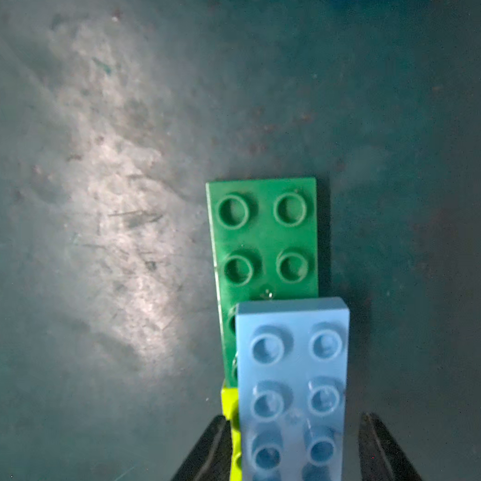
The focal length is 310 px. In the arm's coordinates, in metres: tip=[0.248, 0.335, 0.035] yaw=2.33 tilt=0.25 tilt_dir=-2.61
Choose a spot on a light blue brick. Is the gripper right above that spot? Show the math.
Light blue brick: pixel (292, 335)
Spot straight below the gripper: (284, 438)
Offset right in the picture ~ 0.001 m
Offset up in the picture ~ 0.032 m
Picture right, in the arm's axes = (cos(yaw), sin(yaw)) = (cos(2.33), sin(2.33)) = (-0.688, 0.725)
Picture up, in the arm's axes = (-sin(yaw), cos(yaw)) = (-0.725, -0.688)
Move = offset right * picture right + offset up * picture up = 0.001 * (-0.688, 0.725) + 0.032 * (-0.725, -0.688) = (-0.024, -0.021) m
Target = tip + move = (0.248, 0.335) + (-0.024, -0.021) = (0.224, 0.314) m
Distance to move = sqrt((-0.024)**2 + (-0.021)**2) = 0.032 m
Lined up (within 0.02 m)? 0.032 >= 0.02, so no
